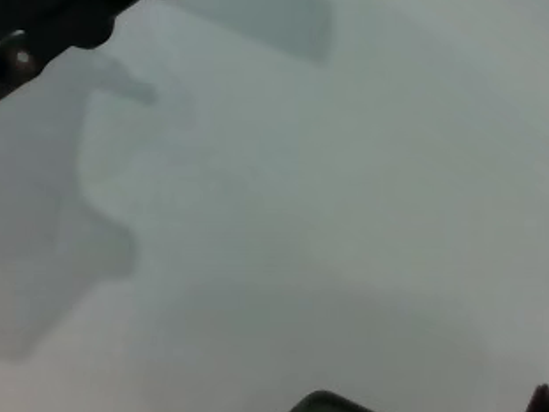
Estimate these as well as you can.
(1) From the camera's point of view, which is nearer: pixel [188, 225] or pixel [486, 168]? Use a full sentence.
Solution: When pixel [188, 225] and pixel [486, 168] are compared by distance to the camera, the closer is pixel [188, 225].
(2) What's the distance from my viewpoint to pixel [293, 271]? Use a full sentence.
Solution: Measured from the camera, pixel [293, 271] is 332 millimetres away.
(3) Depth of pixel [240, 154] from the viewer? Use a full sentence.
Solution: Pixel [240, 154] appears at a camera distance of 347 millimetres.
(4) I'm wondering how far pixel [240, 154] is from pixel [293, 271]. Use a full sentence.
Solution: The distance of pixel [293, 271] from pixel [240, 154] is about 43 millimetres.
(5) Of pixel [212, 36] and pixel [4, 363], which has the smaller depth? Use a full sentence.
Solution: In the depth comparison of pixel [212, 36] and pixel [4, 363], the closer one is pixel [4, 363].
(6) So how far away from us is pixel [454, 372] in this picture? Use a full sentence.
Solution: From the viewpoint of this photo, pixel [454, 372] is 347 millimetres away.
